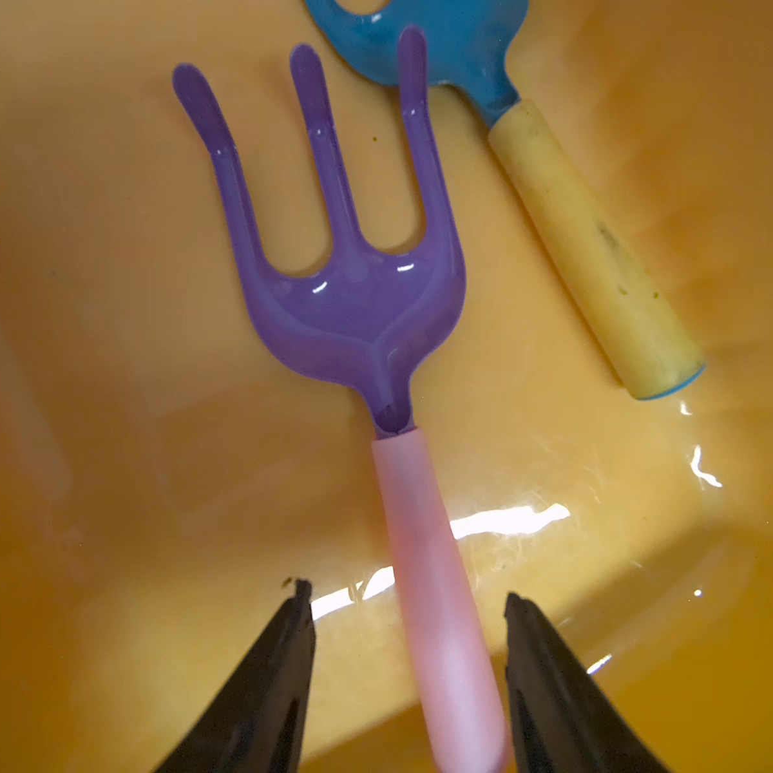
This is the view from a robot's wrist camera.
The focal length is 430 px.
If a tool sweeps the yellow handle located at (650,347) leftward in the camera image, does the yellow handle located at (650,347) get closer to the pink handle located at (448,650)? yes
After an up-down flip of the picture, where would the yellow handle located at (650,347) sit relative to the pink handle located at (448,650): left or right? right
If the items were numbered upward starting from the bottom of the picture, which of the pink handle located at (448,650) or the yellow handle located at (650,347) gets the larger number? the yellow handle
